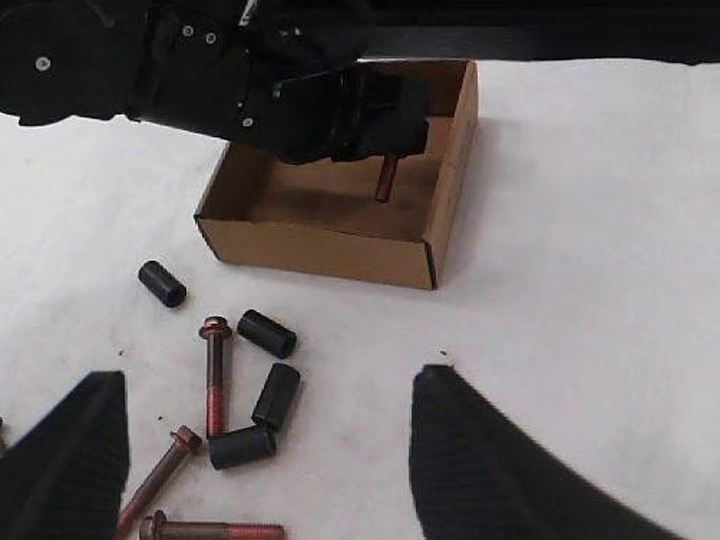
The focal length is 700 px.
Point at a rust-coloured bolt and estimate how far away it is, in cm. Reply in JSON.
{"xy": [161, 533], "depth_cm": 35.9}
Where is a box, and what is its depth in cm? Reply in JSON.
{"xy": [297, 198], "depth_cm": 48.2}
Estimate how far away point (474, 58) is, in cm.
54.8
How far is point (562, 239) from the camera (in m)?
0.41
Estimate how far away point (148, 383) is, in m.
0.42
